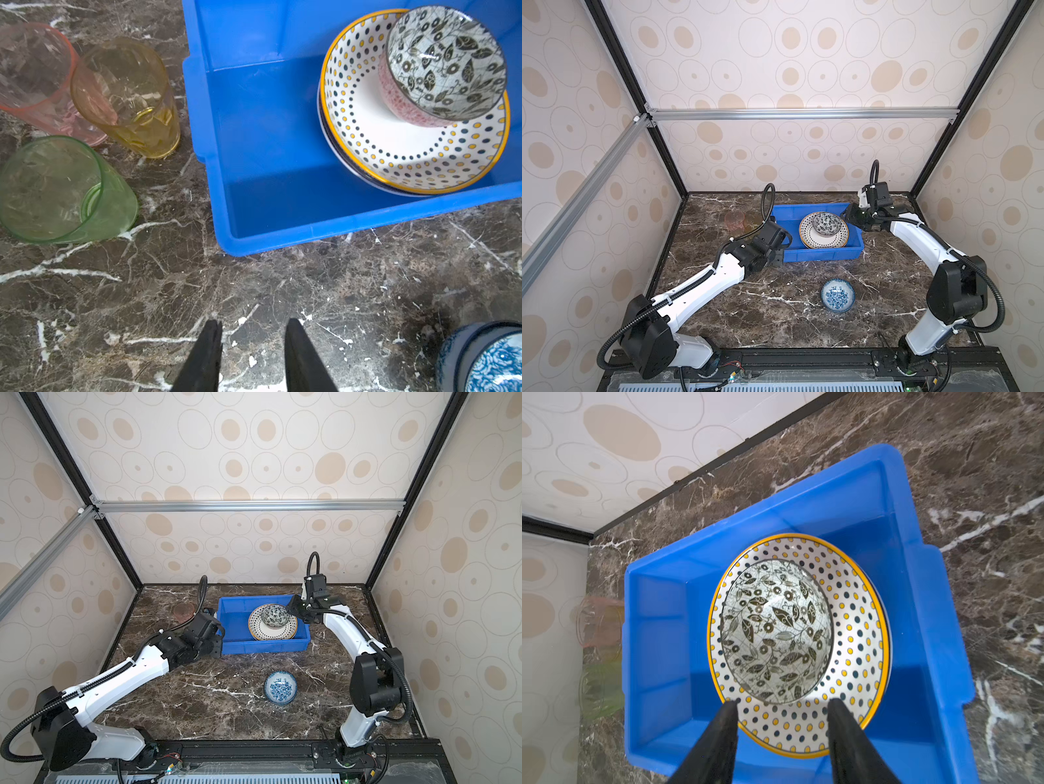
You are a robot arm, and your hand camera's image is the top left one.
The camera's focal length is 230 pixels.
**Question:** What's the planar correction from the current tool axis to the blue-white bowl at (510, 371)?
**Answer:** right: 257 millimetres, down: 150 millimetres

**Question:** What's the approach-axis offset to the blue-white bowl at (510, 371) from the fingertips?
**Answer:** 68 millimetres

